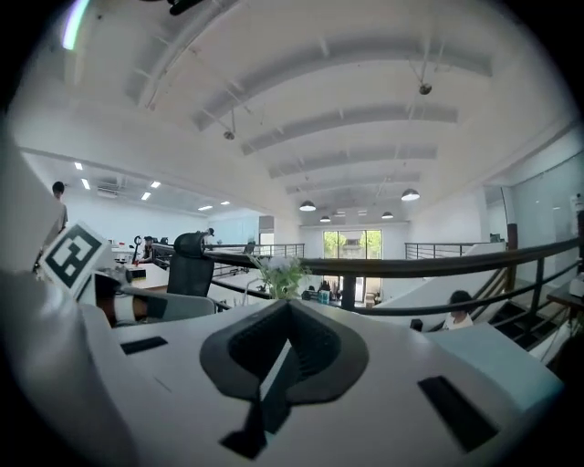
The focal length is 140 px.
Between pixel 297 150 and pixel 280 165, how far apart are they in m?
1.030

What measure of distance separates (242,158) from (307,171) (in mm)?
2170

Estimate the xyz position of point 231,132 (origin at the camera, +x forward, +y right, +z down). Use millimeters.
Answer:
(1947, -1032, -1701)

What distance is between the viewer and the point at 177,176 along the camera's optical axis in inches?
99.76

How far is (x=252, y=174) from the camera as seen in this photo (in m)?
4.390

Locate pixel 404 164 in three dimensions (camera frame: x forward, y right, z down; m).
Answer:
(3.269, 3.454, -2.065)

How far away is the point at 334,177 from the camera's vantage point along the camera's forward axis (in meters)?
4.787

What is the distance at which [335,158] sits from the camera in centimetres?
394.5

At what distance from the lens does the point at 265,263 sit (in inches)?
18.94

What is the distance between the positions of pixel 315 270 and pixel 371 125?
3.643 metres

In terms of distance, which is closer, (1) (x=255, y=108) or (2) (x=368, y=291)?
(1) (x=255, y=108)

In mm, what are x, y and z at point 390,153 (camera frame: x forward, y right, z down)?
(3213, 2880, -2299)

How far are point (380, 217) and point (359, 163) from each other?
308.5cm

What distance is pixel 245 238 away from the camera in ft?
18.426

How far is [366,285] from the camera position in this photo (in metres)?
6.720

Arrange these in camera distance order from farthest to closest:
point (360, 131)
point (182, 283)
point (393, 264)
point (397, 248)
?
point (397, 248) > point (360, 131) > point (182, 283) > point (393, 264)

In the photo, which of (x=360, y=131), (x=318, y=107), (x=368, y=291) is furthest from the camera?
(x=368, y=291)

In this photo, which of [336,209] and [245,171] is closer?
[245,171]

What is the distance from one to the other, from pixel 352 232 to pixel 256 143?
212.01 inches

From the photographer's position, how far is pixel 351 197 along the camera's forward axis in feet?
18.722

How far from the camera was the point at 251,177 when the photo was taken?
4.375m

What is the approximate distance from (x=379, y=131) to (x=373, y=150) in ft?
2.431
